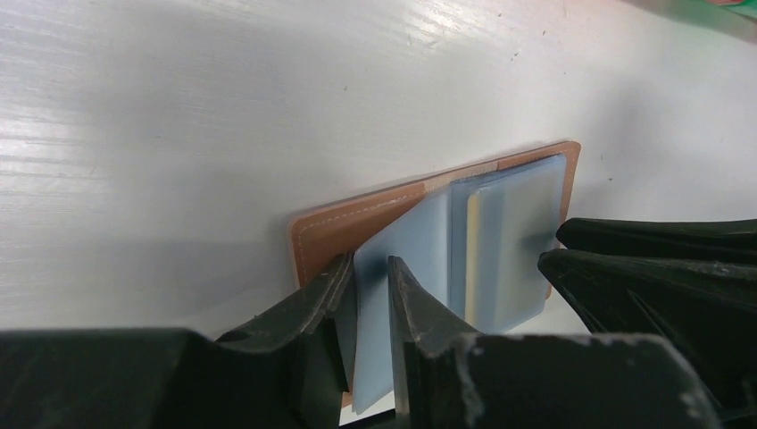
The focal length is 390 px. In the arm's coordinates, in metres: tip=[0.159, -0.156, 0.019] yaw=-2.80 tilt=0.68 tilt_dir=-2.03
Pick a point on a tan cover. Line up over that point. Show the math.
Tan cover: pixel (356, 223)
Spot straight below the gripper: (370, 261)
Offset right in the picture ≈ -0.001 m
Offset up in the picture ≈ 0.013 m
Picture right, in the arm's axes = (cos(yaw), sin(yaw)) = (cos(-2.80), sin(-2.80)) = (-0.942, -0.335)
Picture up, in the arm's axes = (-sin(yaw), cos(yaw)) = (0.335, -0.942)
Move = offset right × picture right + offset up × picture up = -0.001 × (-0.942, -0.335) + 0.013 × (0.335, -0.942) = (0.005, -0.012) m
Goal = tip + move = (0.159, -0.156) + (0.005, -0.012) = (0.164, -0.168) m
Length of the move = √(0.005² + (-0.012)²) = 0.013 m
Lined up before moving (within 0.02 m)? 0.013 < 0.02, so yes
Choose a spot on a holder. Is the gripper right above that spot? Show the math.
Holder: pixel (370, 277)
Spot straight below the gripper: (370, 261)
Offset right in the picture ≈ -0.001 m
Offset up in the picture ≈ -0.005 m
Picture right, in the arm's axes = (cos(yaw), sin(yaw)) = (cos(-2.80), sin(-2.80)) = (-0.942, -0.335)
Picture up, in the arm's axes = (-sin(yaw), cos(yaw)) = (0.335, -0.942)
Move = offset right × picture right + offset up × picture up = -0.001 × (-0.942, -0.335) + (-0.005) × (0.335, -0.942) = (-0.001, 0.005) m
Goal = tip + move = (0.159, -0.156) + (-0.001, 0.005) = (0.158, -0.151) m
Length of the move = √((-0.001)² + 0.005²) = 0.005 m
Lined up (within 0.02 m)? 0.005 < 0.02, so yes
